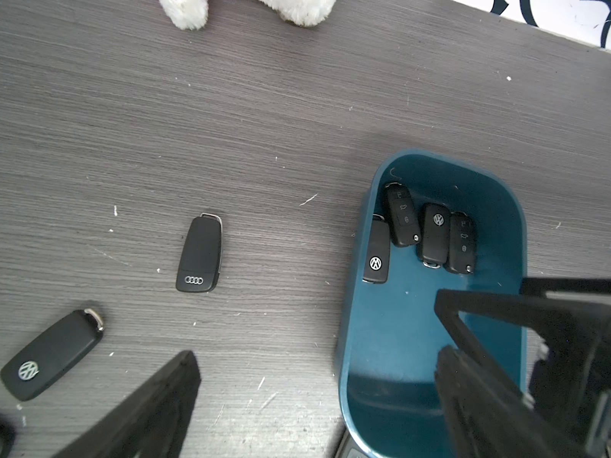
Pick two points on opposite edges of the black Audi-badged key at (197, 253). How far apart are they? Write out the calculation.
True size: about 3.5 cm
Edge pixels: (182, 250), (221, 258)
Apparent size = sqrt((221 - 182)^2 + (258 - 250)^2) = 40 px
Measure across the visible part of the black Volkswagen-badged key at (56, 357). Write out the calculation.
True size: about 3.5 cm
Edge pixels: (38, 335), (67, 371)
Apparent size = sqrt((67 - 38)^2 + (371 - 335)^2) = 46 px
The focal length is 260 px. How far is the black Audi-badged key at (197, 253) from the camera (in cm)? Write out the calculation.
Distance from the camera = focal length * true size / apparent size = 260 * 3.5 / 40 = 22.8 cm
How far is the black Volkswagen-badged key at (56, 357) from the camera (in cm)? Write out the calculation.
Distance from the camera = focal length * true size / apparent size = 260 * 3.5 / 46 = 19.8 cm
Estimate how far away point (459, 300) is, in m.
0.132
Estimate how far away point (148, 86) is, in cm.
27.4
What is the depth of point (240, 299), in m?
0.251
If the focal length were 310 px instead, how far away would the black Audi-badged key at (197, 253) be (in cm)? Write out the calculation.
Distance from the camera = focal length * true size / apparent size = 310 * 3.5 / 40 = 27.1 cm
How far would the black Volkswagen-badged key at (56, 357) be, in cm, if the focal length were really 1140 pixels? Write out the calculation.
Distance from the camera = focal length * true size / apparent size = 1140 * 3.5 / 46 = 86.7 cm
